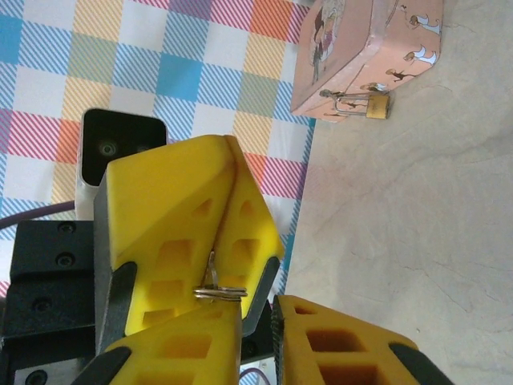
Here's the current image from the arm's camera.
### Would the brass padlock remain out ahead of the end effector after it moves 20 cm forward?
Yep.

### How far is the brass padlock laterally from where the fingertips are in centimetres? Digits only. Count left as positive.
-16.1

